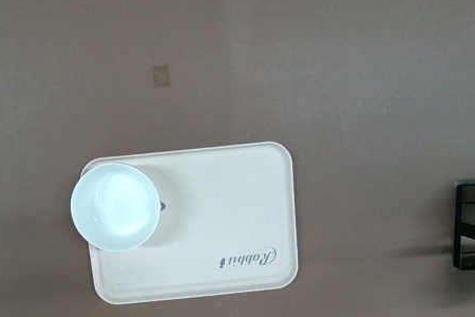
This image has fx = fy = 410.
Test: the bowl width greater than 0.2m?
No

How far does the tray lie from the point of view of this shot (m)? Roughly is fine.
0.61m

